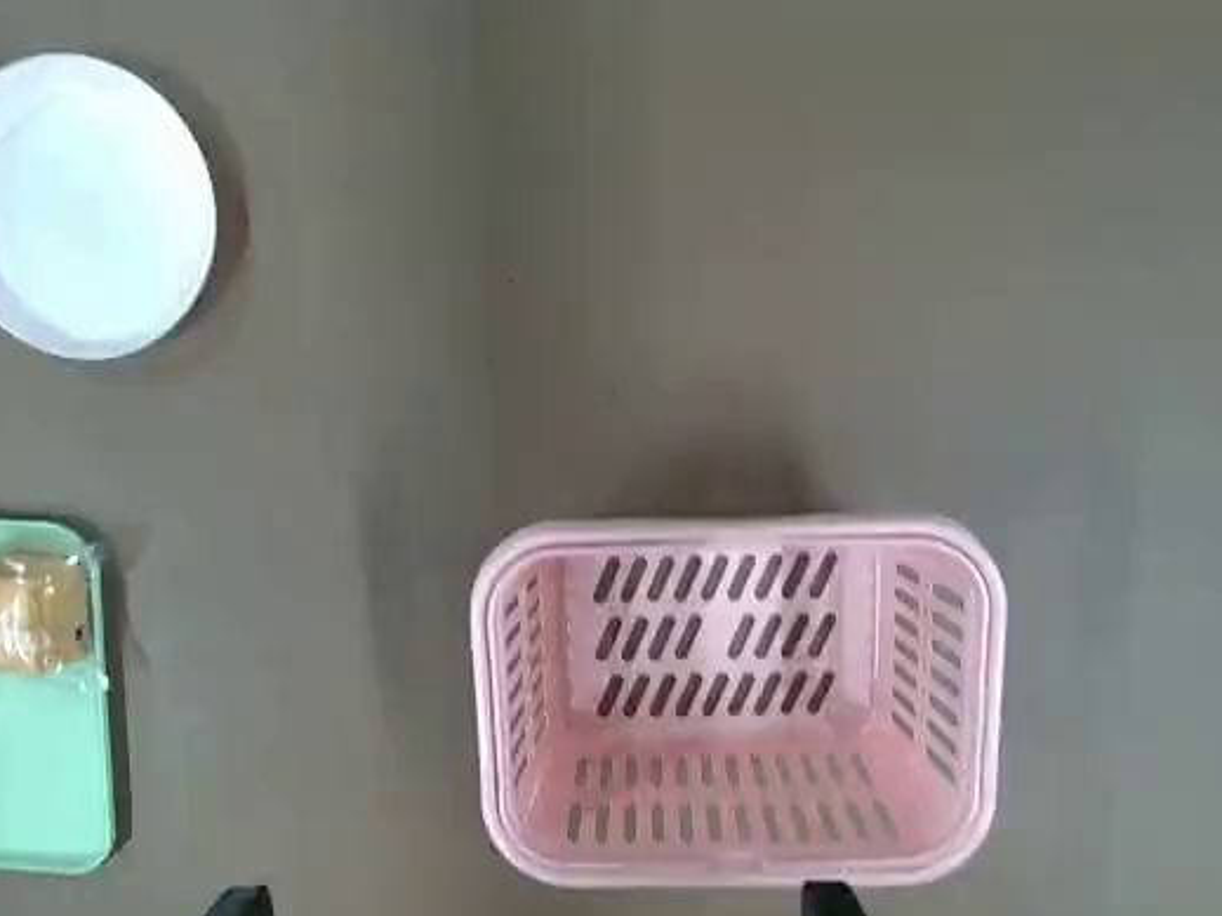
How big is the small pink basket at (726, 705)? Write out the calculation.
Physical size ≈ 27.2 cm
Edge pixels: (479, 704), (1000, 700)
Size in the image = √((1000 - 479)² + (704 - 700)²) = 521 px
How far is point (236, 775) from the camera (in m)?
0.666
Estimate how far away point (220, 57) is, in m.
0.570
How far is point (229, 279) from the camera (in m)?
0.597
